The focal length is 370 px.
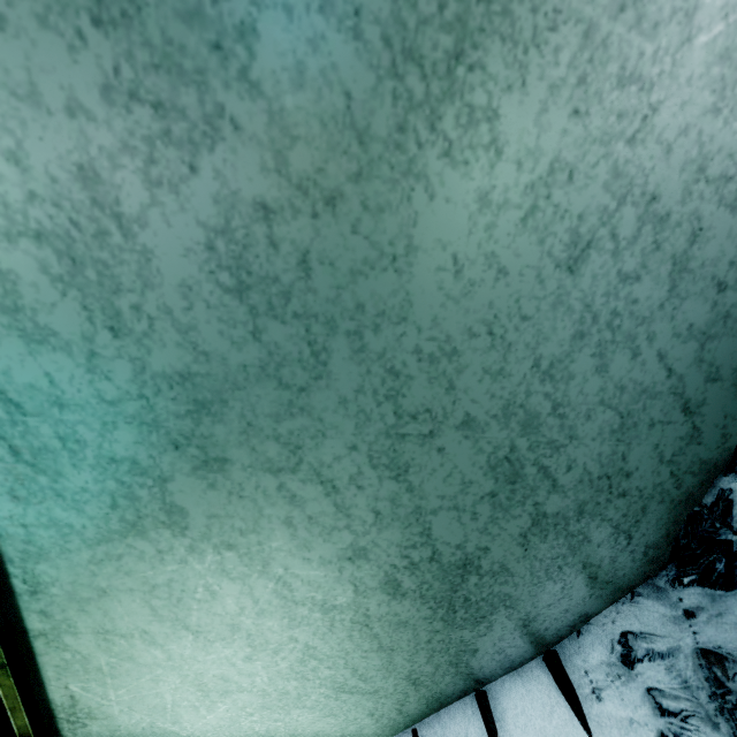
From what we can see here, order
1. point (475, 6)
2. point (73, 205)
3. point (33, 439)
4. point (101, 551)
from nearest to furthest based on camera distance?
point (475, 6) < point (73, 205) < point (33, 439) < point (101, 551)

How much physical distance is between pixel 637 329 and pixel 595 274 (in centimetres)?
14

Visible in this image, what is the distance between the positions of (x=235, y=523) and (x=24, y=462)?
352 mm

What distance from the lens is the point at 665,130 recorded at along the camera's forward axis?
521mm

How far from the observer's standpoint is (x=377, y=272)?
21.6 inches

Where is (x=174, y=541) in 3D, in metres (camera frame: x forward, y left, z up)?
(0.69, 0.36, -0.33)

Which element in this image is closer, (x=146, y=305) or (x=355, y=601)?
(x=146, y=305)

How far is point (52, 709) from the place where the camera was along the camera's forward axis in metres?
0.83

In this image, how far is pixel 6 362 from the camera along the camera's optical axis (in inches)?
21.3

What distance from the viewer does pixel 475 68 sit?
1.54 feet

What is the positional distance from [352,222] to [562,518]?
73 cm

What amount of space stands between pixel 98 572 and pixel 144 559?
92 mm

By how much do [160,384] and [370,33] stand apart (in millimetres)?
555

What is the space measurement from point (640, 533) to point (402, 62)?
1006 mm

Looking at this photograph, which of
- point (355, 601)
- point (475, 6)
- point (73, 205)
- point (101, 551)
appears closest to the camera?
point (475, 6)

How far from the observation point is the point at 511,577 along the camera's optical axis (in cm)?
83

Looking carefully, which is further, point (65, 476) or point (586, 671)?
point (586, 671)

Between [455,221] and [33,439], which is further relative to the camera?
[33,439]

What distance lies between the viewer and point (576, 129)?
1.67ft

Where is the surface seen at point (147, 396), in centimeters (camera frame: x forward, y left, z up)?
(58, 35, -4)

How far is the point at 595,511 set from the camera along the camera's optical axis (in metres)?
0.78

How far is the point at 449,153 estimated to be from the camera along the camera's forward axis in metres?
0.50

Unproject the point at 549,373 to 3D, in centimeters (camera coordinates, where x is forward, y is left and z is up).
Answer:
(65, -32, -1)
